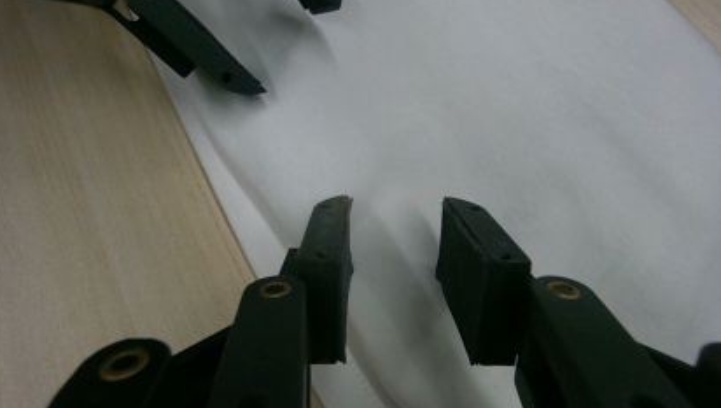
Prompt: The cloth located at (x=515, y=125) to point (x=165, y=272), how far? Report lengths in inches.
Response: about 5.0 in

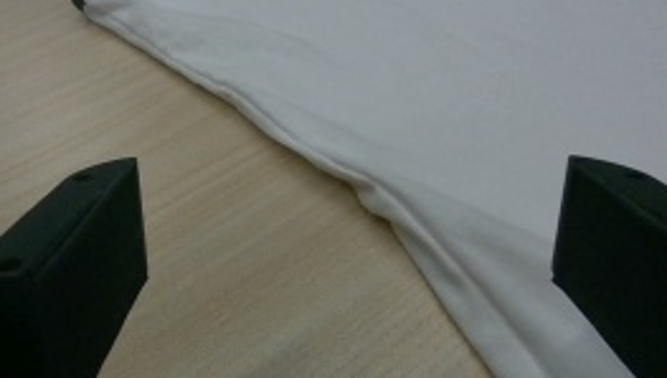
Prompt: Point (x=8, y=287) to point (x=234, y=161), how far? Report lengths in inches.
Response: about 4.5 in

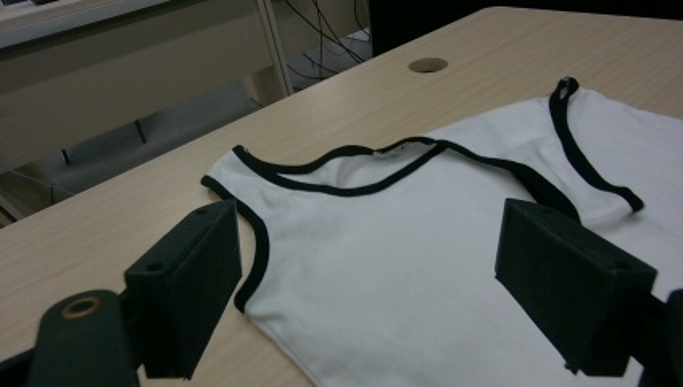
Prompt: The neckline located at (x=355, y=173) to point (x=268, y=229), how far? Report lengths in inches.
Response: about 3.4 in

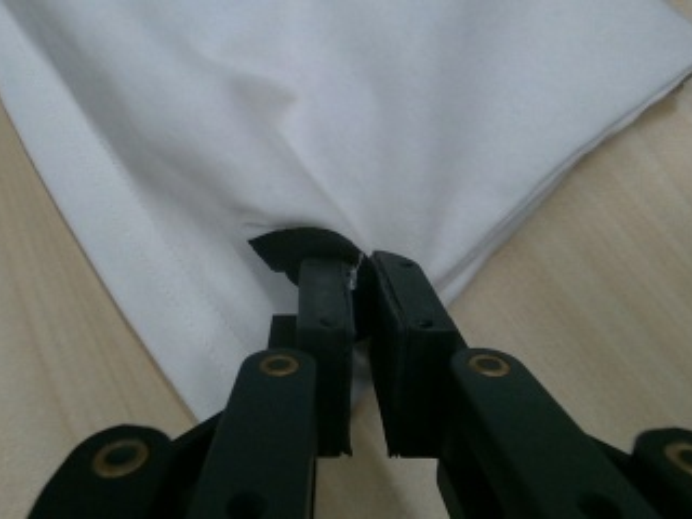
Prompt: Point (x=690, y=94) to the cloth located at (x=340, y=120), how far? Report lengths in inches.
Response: about 4.6 in

